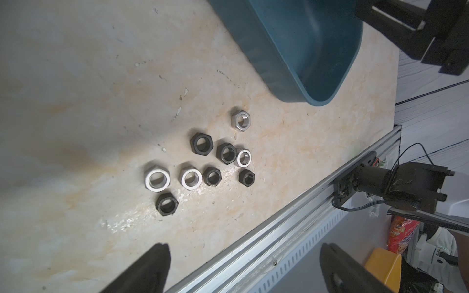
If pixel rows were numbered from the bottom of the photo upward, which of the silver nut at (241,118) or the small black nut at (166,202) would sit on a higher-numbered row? the silver nut
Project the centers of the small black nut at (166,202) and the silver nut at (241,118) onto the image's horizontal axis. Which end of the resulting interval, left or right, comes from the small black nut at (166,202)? left
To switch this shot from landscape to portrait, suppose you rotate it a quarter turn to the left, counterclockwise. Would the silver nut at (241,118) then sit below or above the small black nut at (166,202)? above
